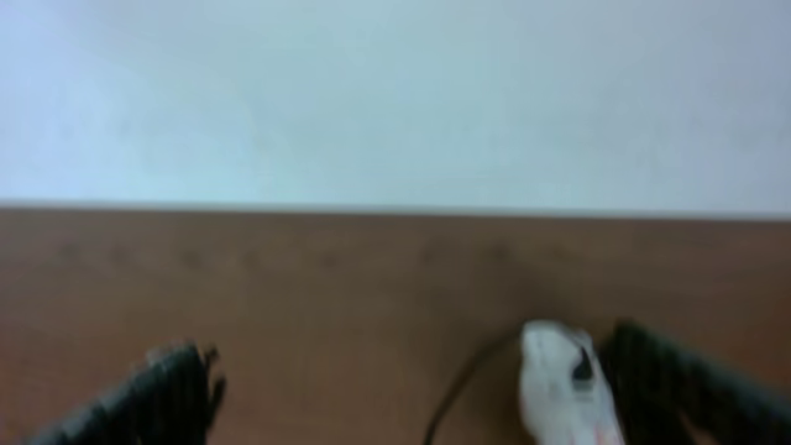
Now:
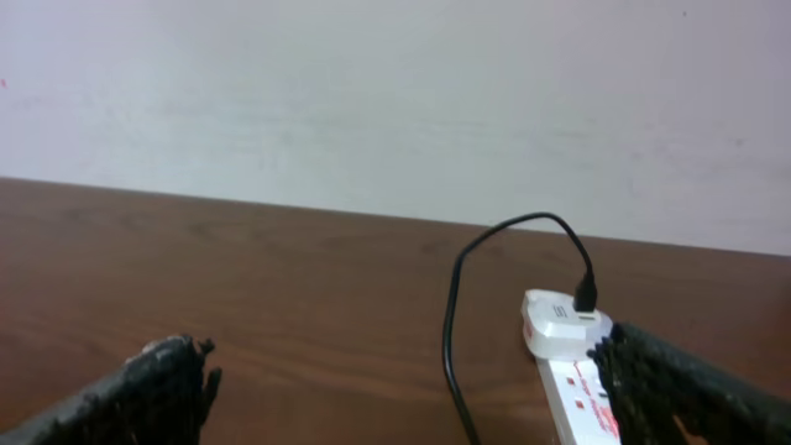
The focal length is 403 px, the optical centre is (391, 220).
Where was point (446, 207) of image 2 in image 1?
[445, 196]
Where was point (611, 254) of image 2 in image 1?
[625, 243]
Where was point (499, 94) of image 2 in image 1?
[497, 76]
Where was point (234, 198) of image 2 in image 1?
[221, 201]
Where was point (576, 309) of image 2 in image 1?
[572, 381]
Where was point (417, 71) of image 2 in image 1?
[395, 57]
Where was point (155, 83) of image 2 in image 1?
[103, 95]
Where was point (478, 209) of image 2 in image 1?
[480, 196]
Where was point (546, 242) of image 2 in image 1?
[554, 232]
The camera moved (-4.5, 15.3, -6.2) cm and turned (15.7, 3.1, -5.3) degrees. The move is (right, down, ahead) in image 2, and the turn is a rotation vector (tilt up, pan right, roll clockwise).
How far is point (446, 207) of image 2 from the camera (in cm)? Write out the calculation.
Match in image 1: (445, 196)
Lens distortion: small
Without the rotation = (445, 196) rotated by (-15.7, -3.1, 5.3) degrees = (421, 312)
Disparity in y = 312 − 207 = 105 px
Pixels from centre = 312 − 220 = 92 px
Depth = (focal length × move down − pixels from centre × move ahead) / disparity = (403 × 15.3 − 92 × (-6.2)) / 105 = (6165.9 − (-570.4)) / 105 = 6736.3 / 105 = 64.2 cm
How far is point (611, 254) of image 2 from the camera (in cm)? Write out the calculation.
Match in image 1: (625, 243)
Lens distortion: small
Without the rotation = (625, 243) rotated by (-15.7, -3.1, 5.3) degrees = (602, 378)
Disparity in y = 378 − 254 = 124 px
Pixels from centre = 378 − 220 = 158 px
Depth = (focal length × move down − pixels from centre × move ahead) / disparity = (403 × 15.3 − 158 × (-6.2)) / 124 = (6165.9 − (-979.6)) / 124 = 7145.5 / 124 = 57.6 cm
